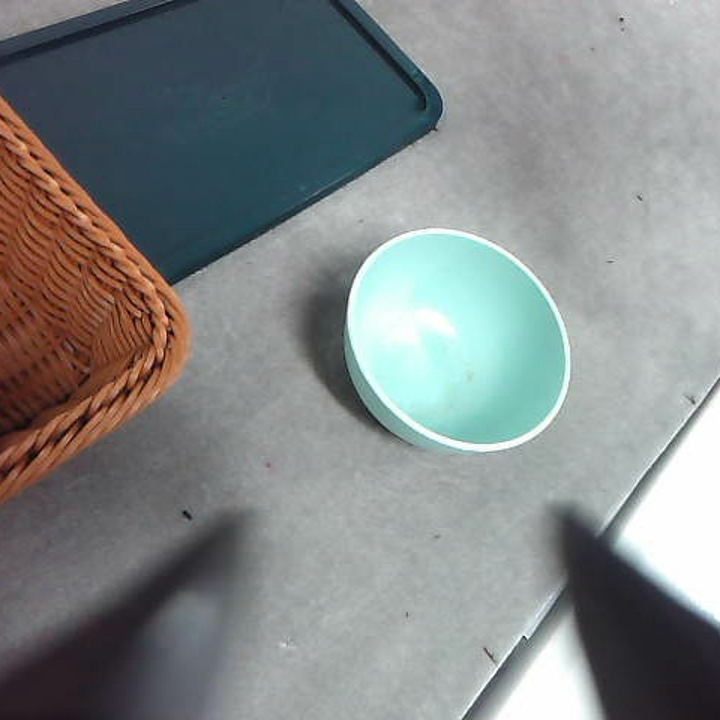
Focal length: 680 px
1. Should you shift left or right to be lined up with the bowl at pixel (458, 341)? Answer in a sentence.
That's right.
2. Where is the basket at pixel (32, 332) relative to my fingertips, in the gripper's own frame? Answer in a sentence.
Shift 6.6 in to the left, 1.0 in down and 7.4 in forward.
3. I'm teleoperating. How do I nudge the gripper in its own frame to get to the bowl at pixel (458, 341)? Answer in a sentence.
In the end effector's own frame, reaching the bowl at pixel (458, 341) takes a move of 1.3 in to the right, 2.3 in down and 10.7 in forward.
